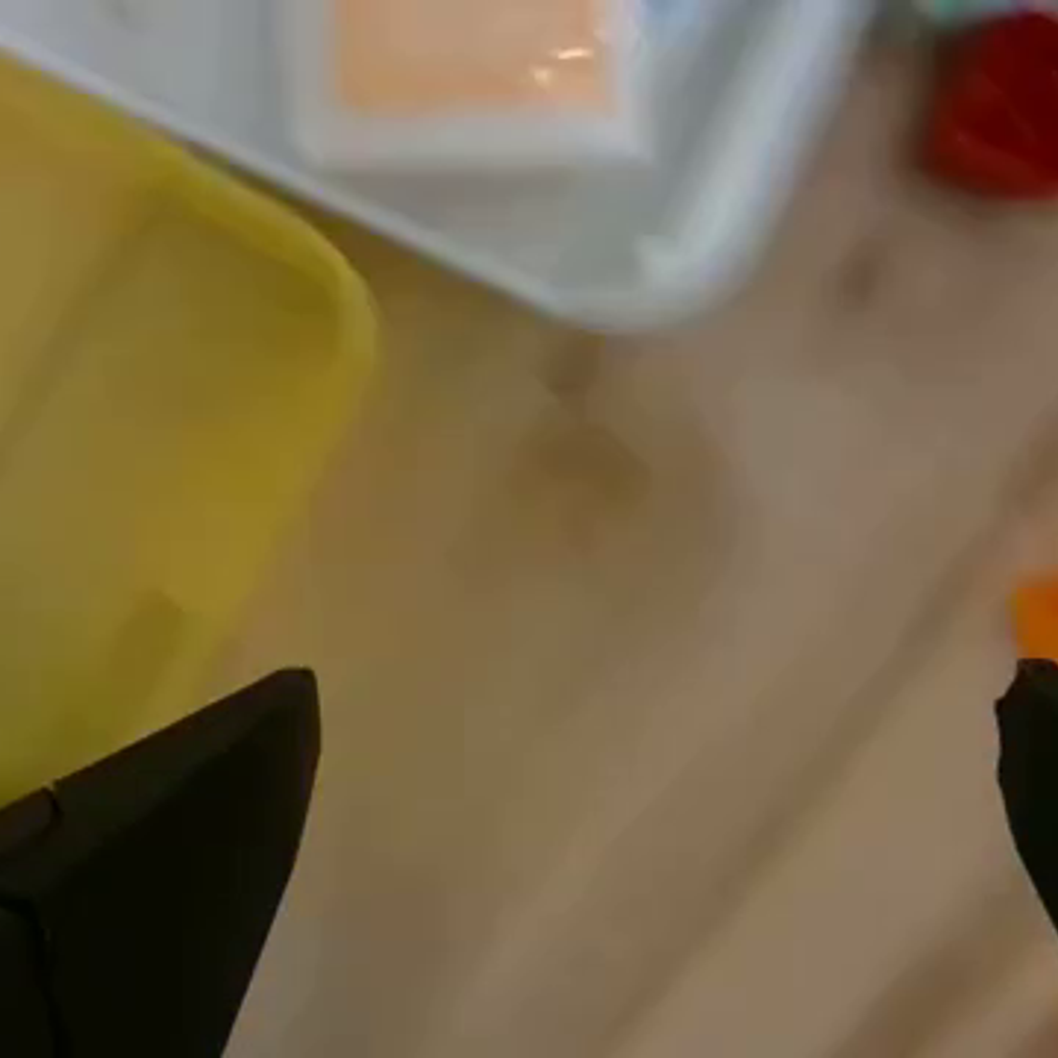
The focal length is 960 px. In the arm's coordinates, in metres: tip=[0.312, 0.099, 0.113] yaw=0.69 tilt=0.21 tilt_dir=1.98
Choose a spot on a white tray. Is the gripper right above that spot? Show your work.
White tray: pixel (621, 251)
Spot straight below the gripper: (580, 540)
Offset right in the picture: about 0.010 m
Offset up in the picture: about 0.068 m
Picture right, in the arm's axes = (cos(yaw), sin(yaw)) = (cos(0.69), sin(0.69)) = (0.771, 0.637)
Picture up, in the arm's axes = (-sin(yaw), cos(yaw)) = (-0.637, 0.771)
Move = offset right * picture right + offset up * picture up = 0.010 * (0.771, 0.637) + 0.068 * (-0.637, 0.771) = (-0.036, 0.059) m
Goal = tip + move = (0.312, 0.099) + (-0.036, 0.059) = (0.276, 0.158) m
Length of the move = sqrt((-0.036)^2 + 0.059^2) = 0.069 m
Lined up (within 0.02 m)? 0.069 >= 0.02, so no
